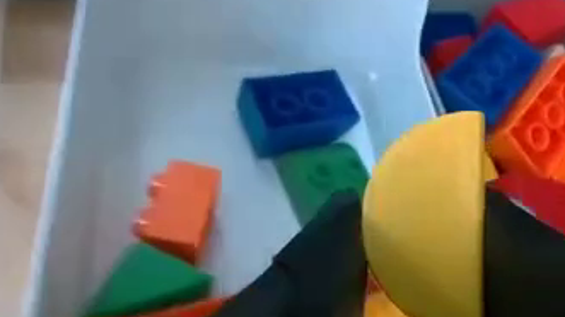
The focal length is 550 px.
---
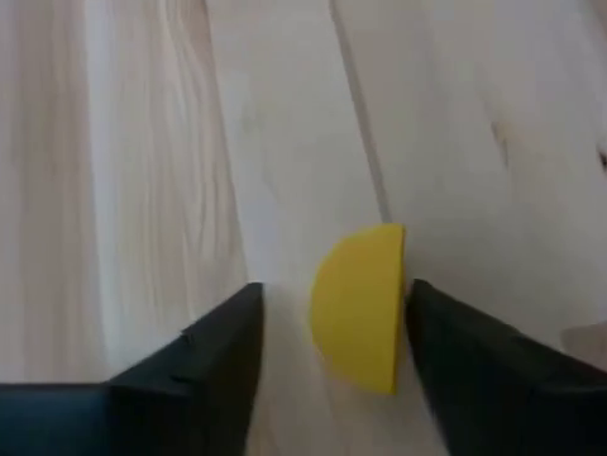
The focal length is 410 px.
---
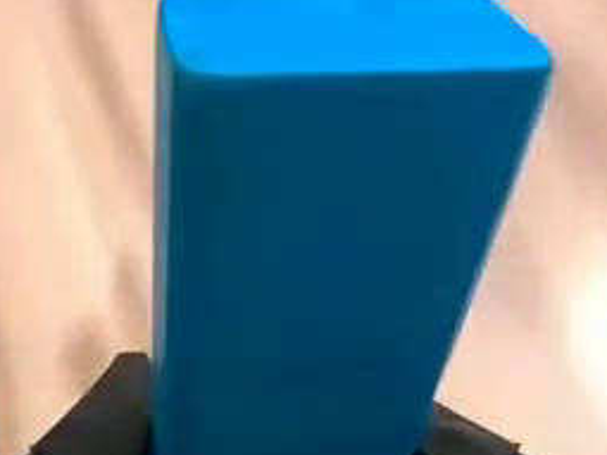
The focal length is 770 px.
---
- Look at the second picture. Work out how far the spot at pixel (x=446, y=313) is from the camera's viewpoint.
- 0.085 m
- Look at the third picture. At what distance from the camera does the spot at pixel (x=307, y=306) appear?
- 0.062 m
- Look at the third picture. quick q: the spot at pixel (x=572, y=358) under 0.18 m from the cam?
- no
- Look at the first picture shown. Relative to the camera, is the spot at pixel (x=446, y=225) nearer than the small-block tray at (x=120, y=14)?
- yes
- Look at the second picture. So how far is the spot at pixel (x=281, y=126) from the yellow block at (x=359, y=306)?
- 0.071 m
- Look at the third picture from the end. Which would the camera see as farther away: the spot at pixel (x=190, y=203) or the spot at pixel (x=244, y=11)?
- the spot at pixel (x=244, y=11)
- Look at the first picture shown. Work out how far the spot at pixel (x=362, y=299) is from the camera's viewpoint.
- 0.089 m
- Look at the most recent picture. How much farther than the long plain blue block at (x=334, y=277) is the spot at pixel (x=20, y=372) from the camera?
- 0.339 m
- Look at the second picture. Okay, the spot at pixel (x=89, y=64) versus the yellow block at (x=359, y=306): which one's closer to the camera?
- the yellow block at (x=359, y=306)
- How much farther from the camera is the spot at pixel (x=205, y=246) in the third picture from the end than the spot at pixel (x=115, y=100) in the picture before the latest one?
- 0.090 m
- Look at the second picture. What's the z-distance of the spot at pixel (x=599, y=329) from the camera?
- 0.124 m
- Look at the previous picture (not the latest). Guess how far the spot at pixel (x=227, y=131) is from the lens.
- 0.137 m
